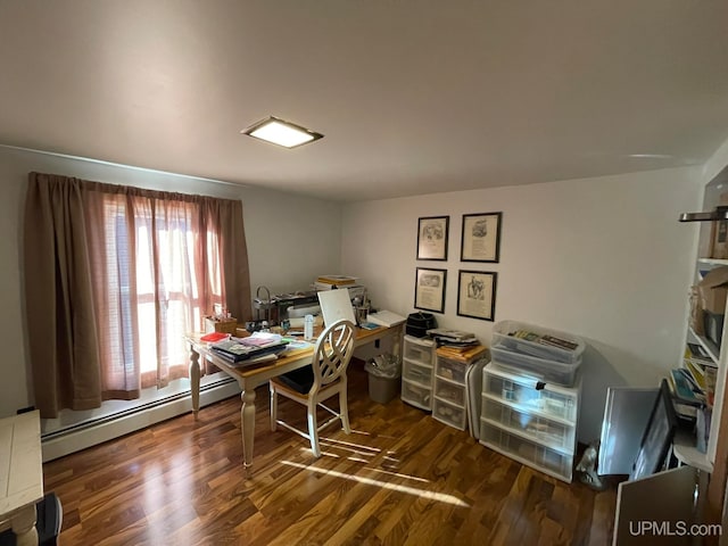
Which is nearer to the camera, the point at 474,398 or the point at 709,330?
the point at 709,330

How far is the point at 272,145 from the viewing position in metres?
1.56

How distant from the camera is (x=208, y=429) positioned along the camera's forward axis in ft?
7.55

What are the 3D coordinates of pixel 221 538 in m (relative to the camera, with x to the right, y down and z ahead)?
(-0.73, 1.35, 1.45)

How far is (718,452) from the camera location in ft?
2.93

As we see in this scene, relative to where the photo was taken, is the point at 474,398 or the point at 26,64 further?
the point at 474,398

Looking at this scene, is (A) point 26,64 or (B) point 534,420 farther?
(B) point 534,420

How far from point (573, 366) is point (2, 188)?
3737 millimetres

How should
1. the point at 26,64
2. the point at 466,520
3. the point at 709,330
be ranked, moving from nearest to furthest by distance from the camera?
1. the point at 26,64
2. the point at 709,330
3. the point at 466,520

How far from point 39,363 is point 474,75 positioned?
2.85 metres

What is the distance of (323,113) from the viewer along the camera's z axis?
1.14m

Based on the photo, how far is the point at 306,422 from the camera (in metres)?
2.43

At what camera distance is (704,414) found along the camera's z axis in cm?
120

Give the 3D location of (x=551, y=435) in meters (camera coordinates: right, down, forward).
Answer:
(1.27, 1.10, 1.93)

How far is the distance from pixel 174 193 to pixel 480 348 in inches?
112

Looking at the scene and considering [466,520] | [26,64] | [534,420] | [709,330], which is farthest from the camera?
[534,420]

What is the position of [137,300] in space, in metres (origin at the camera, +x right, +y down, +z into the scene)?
(-1.70, 0.21, 2.13)

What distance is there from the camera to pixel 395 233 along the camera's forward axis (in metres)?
3.17

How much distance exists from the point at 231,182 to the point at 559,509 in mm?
3372

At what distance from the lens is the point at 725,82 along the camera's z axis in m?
0.85

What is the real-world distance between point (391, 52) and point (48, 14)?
31.7 inches

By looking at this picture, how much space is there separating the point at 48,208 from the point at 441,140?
2399 mm

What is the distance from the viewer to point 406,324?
2.84 metres
